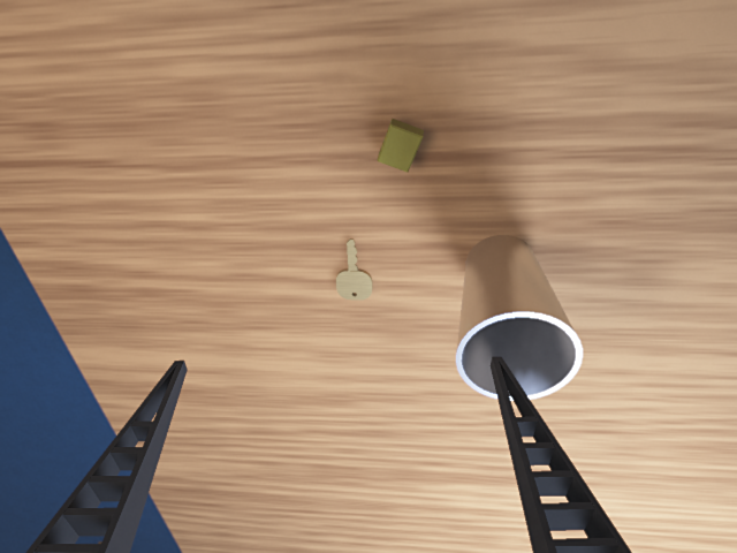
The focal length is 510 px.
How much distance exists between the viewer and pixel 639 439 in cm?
45.7

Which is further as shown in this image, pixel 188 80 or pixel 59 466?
pixel 59 466

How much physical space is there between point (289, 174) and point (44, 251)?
217mm

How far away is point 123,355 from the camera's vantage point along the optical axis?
0.463 meters

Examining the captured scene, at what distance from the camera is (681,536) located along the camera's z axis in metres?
0.539

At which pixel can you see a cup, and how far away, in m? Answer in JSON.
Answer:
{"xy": [521, 341], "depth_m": 0.334}

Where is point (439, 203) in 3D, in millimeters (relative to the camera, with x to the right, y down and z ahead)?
(47, -49, 342)

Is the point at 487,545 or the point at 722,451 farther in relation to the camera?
the point at 487,545

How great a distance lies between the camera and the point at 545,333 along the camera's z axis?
1.059 ft

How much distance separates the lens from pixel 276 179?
344 millimetres

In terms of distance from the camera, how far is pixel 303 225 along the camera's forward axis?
0.363m

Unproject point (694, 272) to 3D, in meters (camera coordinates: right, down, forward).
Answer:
(0.225, -0.003, 0.352)

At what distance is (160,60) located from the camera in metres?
0.306

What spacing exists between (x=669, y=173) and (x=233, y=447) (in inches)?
18.03

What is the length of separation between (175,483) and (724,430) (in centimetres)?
55.4

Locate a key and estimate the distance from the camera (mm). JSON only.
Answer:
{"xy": [354, 278], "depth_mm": 381}

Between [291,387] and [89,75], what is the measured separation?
28.9 centimetres

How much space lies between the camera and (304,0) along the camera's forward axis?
0.279 m

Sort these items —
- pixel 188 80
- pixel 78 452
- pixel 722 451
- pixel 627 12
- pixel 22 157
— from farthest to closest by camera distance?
1. pixel 78 452
2. pixel 722 451
3. pixel 22 157
4. pixel 188 80
5. pixel 627 12

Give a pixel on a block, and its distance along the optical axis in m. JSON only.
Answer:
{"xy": [400, 145], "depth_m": 0.308}
